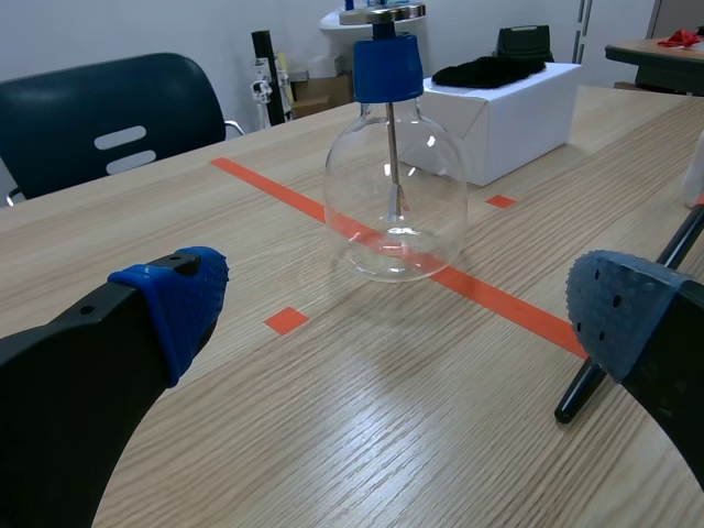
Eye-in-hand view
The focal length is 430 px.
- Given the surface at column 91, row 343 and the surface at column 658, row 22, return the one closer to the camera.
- the surface at column 91, row 343
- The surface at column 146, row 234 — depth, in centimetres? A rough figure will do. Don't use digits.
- thirty-eight centimetres
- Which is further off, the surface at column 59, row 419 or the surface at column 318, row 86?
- the surface at column 318, row 86
